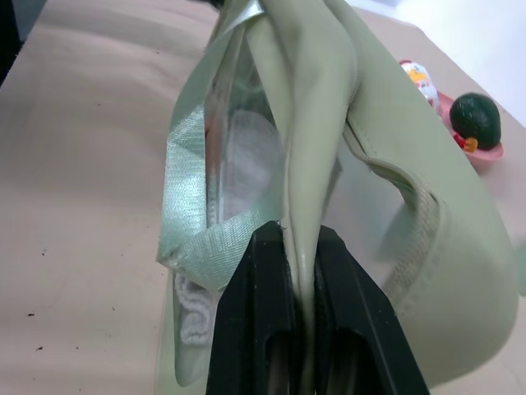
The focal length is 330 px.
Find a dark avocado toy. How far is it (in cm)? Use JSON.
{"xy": [473, 113], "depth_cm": 43.7}
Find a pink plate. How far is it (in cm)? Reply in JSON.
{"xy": [491, 155], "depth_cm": 42.9}
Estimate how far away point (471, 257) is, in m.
0.081
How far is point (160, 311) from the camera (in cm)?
19.2
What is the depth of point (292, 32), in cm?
12.1
